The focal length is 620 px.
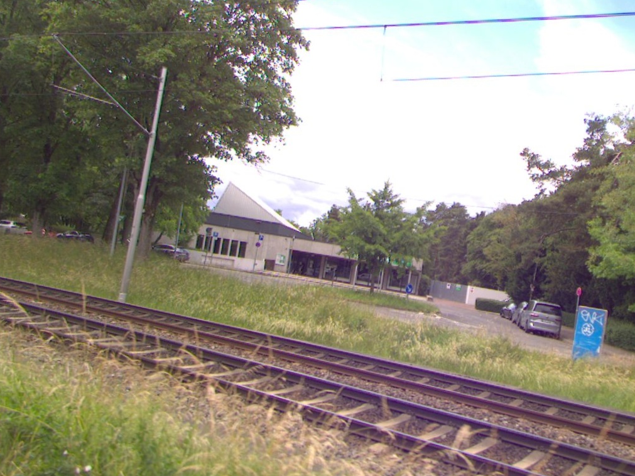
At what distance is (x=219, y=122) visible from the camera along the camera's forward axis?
1031 inches

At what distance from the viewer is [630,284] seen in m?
29.4

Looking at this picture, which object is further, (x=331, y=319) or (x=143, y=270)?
(x=143, y=270)

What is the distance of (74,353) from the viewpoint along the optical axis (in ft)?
34.5

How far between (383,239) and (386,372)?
27233mm

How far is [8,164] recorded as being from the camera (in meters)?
35.8

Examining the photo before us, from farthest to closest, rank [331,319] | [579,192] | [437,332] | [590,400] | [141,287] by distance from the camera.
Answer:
[579,192] > [141,287] > [331,319] > [437,332] > [590,400]

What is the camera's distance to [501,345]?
1703cm

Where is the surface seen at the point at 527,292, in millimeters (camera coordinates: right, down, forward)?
(18209, 4532, 51707)

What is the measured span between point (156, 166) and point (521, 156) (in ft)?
81.9

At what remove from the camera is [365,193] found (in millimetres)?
40026

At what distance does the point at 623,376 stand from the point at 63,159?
91.6ft

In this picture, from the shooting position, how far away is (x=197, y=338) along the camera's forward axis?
1407 centimetres

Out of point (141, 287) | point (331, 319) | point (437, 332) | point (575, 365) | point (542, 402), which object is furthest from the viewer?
point (141, 287)

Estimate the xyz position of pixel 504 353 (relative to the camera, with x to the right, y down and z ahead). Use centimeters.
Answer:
(513, 307, 1638)

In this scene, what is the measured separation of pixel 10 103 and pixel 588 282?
3529 centimetres

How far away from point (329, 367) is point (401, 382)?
161cm

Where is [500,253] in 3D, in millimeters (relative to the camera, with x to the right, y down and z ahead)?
(17931, 1394, 58715)

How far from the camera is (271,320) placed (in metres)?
18.4

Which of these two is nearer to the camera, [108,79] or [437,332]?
[437,332]

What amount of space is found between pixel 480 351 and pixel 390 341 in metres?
2.48

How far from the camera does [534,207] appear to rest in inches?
1450

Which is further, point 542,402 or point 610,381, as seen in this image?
point 610,381
